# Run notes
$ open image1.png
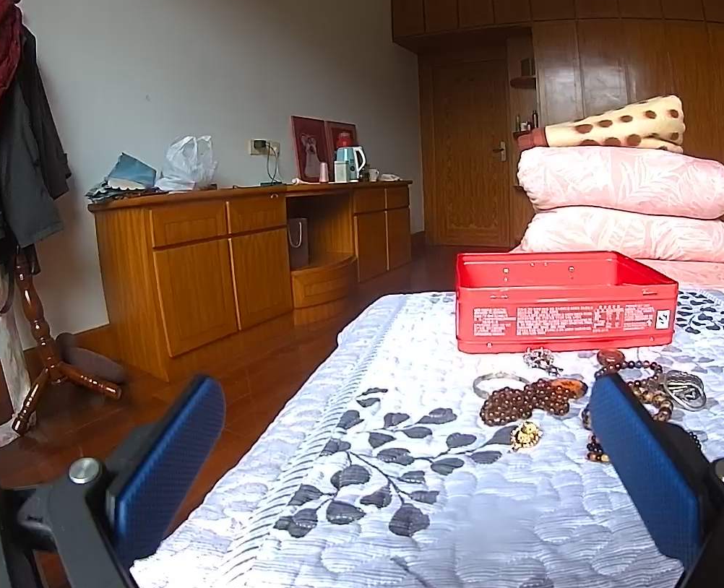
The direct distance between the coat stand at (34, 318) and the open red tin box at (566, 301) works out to 1.53 metres.
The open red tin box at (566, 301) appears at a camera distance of 0.41 metres.
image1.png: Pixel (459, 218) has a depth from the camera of 4.35 metres.
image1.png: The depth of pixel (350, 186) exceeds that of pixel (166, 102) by 0.59 metres.
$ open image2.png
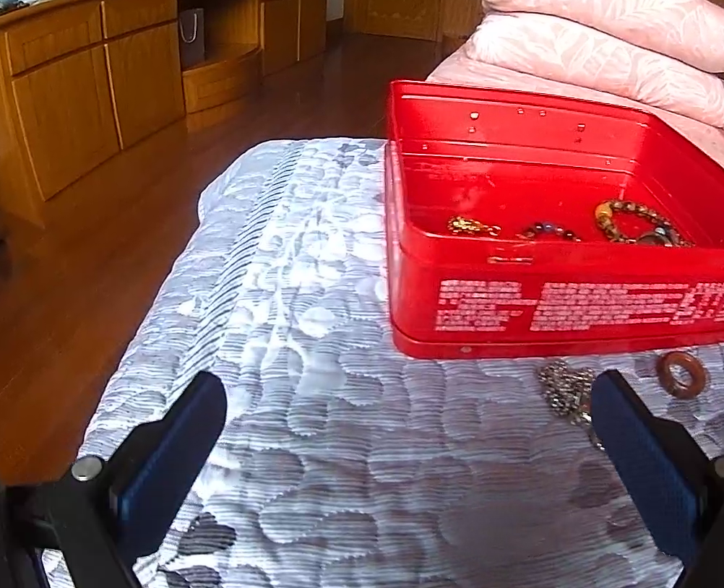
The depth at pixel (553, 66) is 0.79 metres.
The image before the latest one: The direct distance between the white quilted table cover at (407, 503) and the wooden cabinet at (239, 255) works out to 1.74 metres.
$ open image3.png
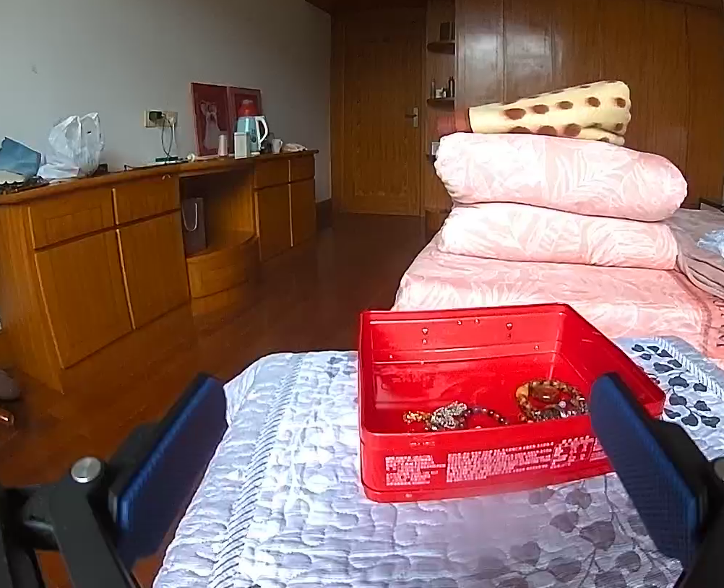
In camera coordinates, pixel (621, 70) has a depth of 2.74 metres.
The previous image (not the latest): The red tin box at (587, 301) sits 0.18 metres from the camera.
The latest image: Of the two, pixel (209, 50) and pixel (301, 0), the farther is pixel (301, 0).
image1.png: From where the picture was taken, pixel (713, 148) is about 2.60 metres away.
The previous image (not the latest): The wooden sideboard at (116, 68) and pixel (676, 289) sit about 1.65 metres from each other.
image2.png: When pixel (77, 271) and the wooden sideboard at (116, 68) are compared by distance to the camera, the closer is pixel (77, 271).
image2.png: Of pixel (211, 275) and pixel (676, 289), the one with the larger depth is pixel (211, 275).
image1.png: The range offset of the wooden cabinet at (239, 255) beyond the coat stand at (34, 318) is 0.67 metres.
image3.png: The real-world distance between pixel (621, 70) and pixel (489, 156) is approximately 2.81 metres.
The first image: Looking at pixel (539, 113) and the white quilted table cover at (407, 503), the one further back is pixel (539, 113).
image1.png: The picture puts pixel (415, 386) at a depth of 0.39 metres.
